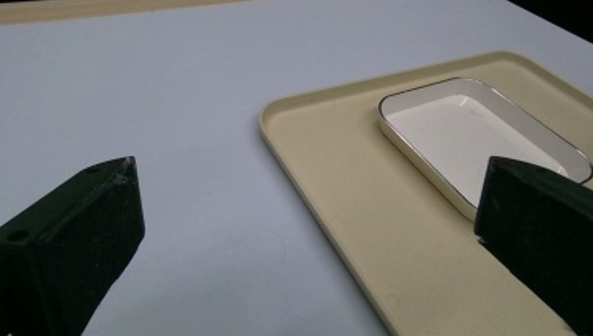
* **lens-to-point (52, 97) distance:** 28.6 cm
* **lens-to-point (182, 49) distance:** 36.4 cm
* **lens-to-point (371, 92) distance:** 35.9 cm
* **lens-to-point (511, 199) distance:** 8.1 cm
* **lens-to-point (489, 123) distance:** 35.5 cm
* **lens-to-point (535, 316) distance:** 22.2 cm
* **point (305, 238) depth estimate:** 23.4 cm
